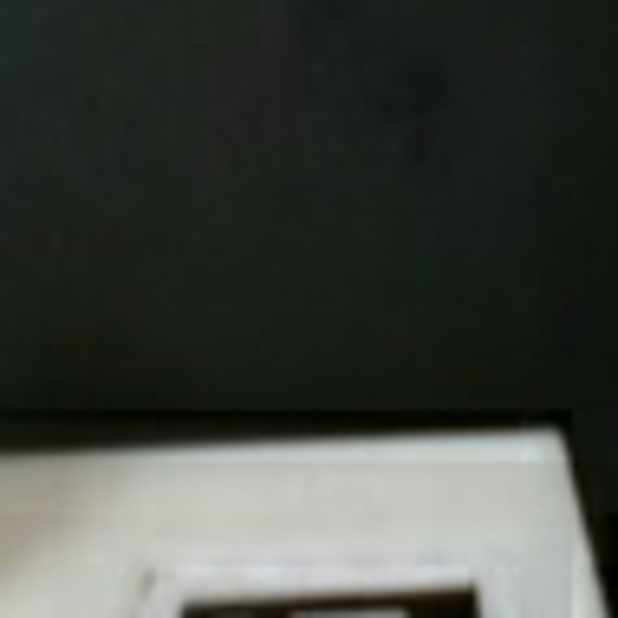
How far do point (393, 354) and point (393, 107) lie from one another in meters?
0.012

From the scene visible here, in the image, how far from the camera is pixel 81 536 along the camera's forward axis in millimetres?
77

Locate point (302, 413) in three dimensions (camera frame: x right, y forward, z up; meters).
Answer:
(-0.001, 0.092, -0.005)

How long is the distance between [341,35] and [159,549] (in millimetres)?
29

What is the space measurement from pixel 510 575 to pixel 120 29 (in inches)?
1.64

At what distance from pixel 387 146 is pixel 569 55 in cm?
1.6

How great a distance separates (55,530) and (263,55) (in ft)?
0.091

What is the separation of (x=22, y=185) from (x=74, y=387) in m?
0.010

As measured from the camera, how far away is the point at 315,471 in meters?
0.082

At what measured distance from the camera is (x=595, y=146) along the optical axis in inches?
3.40

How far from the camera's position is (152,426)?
0.093 meters

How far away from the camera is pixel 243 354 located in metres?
0.091

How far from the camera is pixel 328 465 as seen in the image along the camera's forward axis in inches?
3.27

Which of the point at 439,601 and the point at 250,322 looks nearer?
the point at 439,601

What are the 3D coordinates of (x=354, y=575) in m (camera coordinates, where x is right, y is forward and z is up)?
(0.003, 0.072, -0.011)

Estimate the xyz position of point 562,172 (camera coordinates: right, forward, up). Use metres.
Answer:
(0.022, 0.087, 0.007)

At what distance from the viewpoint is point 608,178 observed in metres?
0.087

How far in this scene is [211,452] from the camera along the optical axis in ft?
0.280

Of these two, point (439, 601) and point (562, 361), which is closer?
point (439, 601)

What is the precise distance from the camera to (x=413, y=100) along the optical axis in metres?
0.087
